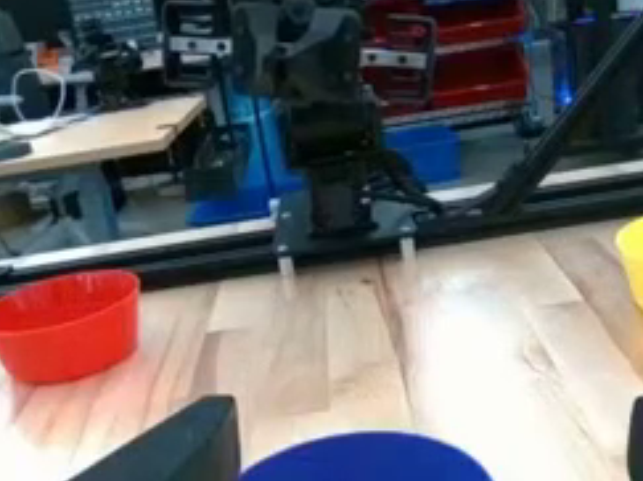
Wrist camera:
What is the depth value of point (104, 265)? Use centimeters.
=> Approximately 82.7 centimeters
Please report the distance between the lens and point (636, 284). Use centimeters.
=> Approximately 55.7 centimeters
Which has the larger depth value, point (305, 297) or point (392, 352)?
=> Point (305, 297)
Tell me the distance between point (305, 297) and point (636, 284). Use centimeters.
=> Approximately 26.0 centimeters
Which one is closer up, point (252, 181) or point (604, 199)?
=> Point (604, 199)
